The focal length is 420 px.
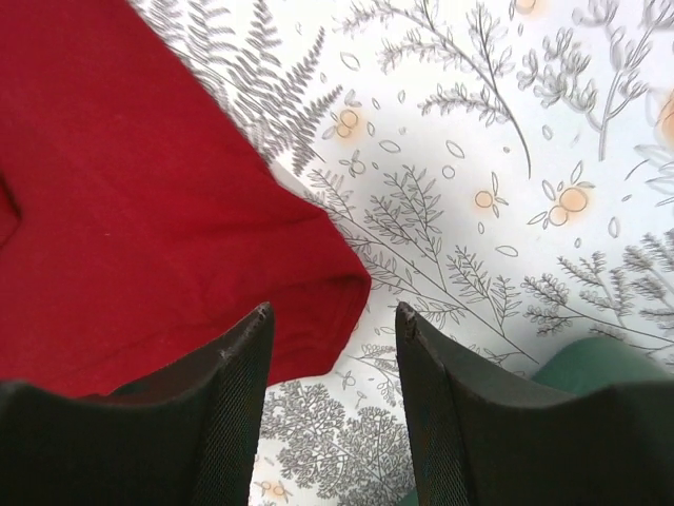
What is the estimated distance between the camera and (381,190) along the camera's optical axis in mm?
213

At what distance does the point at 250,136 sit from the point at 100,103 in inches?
3.28

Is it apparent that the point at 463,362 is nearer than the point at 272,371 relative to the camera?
Yes

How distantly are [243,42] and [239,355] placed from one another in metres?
0.171

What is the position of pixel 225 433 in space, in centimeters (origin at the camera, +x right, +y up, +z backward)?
(-2.3, -3.6, -8.5)

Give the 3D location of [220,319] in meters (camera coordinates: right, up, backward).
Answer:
(-0.067, -0.036, -0.237)

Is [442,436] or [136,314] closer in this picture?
[442,436]

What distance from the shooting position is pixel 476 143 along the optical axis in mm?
201

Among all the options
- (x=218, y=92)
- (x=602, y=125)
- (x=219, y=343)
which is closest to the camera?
(x=219, y=343)

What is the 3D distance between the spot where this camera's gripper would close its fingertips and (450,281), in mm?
93

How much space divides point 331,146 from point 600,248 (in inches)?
5.68

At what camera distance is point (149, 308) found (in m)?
0.245

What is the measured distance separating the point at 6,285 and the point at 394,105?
25.7 centimetres

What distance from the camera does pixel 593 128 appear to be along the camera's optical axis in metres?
0.192

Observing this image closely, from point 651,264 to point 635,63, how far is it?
0.310 feet

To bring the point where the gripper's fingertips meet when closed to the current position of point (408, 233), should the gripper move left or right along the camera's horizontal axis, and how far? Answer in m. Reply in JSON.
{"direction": "right", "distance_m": 0.038}

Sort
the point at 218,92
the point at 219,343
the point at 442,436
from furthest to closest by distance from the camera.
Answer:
the point at 218,92 > the point at 219,343 > the point at 442,436

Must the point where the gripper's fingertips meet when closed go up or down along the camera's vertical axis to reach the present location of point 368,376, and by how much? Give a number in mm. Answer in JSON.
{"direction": "down", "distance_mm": 50}

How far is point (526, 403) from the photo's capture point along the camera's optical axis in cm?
6.3

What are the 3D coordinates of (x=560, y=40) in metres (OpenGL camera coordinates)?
(0.101, 0.098, -0.185)

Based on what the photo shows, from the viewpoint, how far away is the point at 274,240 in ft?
0.716

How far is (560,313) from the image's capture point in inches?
8.45

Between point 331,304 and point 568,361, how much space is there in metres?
0.122

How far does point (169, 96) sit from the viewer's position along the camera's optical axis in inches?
8.35

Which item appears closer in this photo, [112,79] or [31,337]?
[112,79]

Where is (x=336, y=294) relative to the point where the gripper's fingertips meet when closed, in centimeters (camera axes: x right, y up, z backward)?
(0.1, -0.1, -7.4)

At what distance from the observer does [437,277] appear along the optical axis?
220mm
